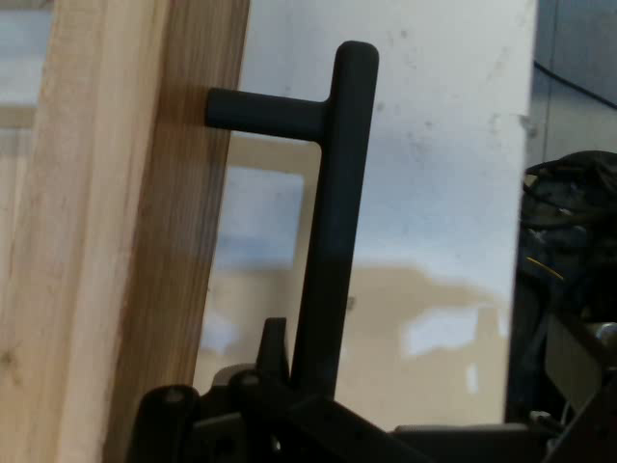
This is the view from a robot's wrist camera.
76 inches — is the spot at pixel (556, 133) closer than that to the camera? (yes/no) yes
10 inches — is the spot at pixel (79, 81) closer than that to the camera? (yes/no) yes
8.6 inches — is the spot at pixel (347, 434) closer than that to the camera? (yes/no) yes
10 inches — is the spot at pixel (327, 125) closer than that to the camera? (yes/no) yes
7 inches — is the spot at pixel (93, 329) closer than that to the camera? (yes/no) yes
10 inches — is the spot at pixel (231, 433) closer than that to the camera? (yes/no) yes
